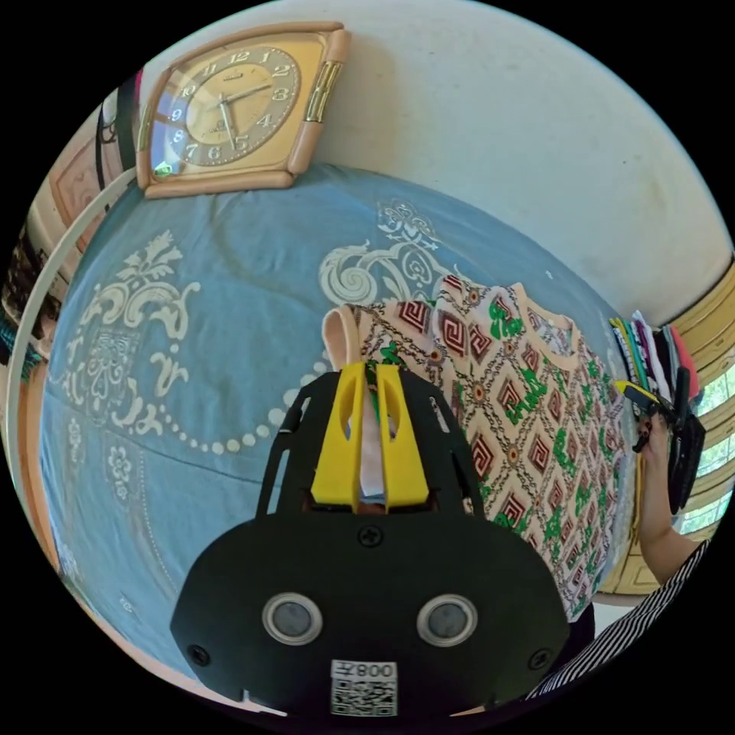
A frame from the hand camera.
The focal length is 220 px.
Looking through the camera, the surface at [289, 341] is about 0.202 metres away.
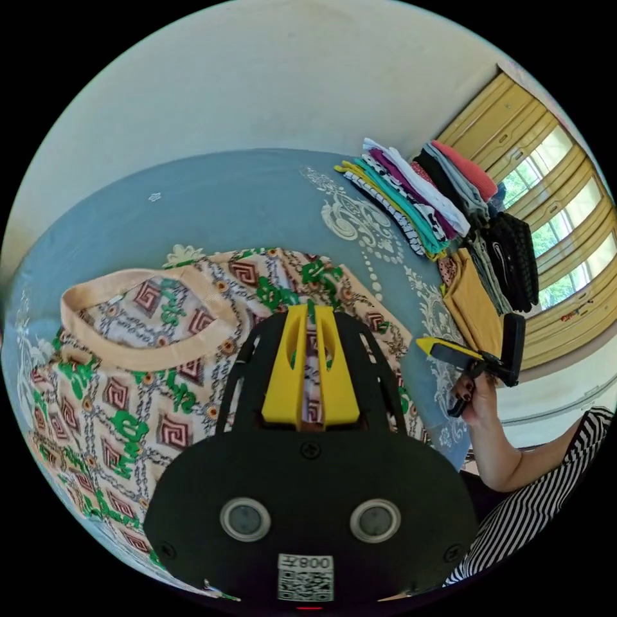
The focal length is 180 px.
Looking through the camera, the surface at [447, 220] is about 0.334 metres away.
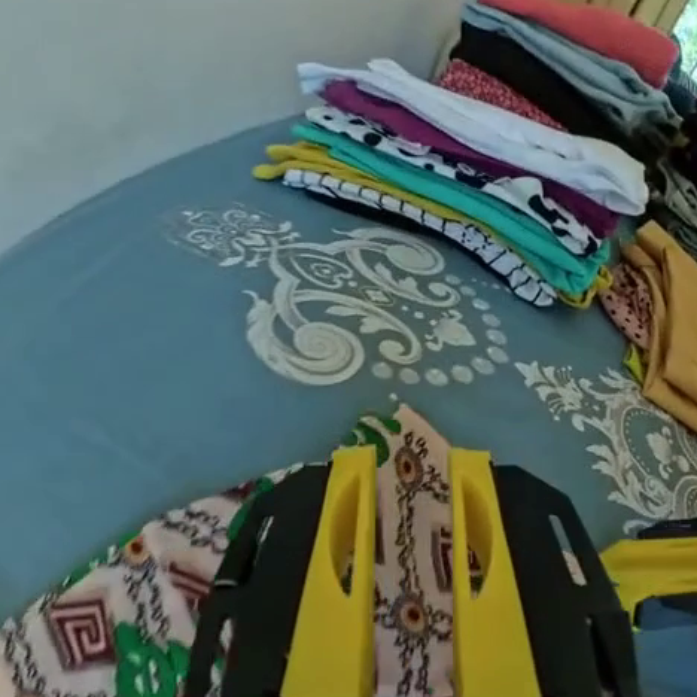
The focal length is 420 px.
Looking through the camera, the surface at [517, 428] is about 0.300 metres away.
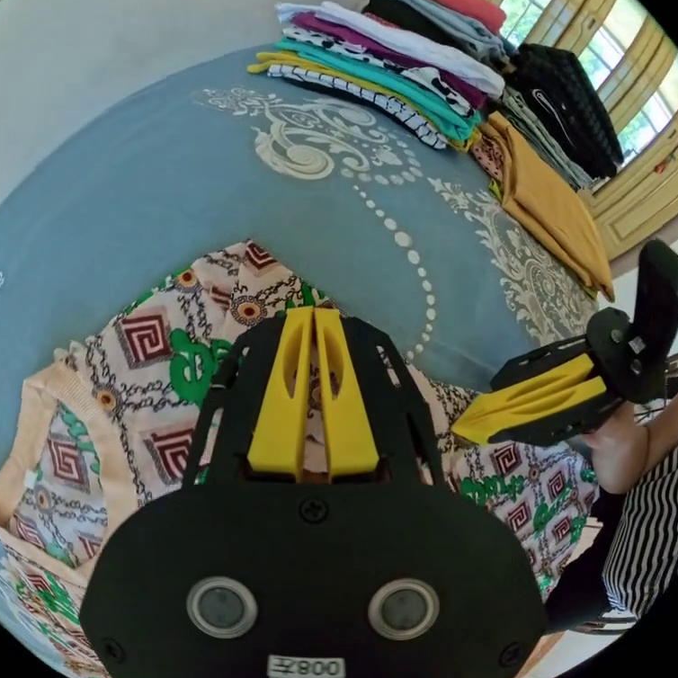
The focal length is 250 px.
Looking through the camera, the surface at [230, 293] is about 0.173 metres away.
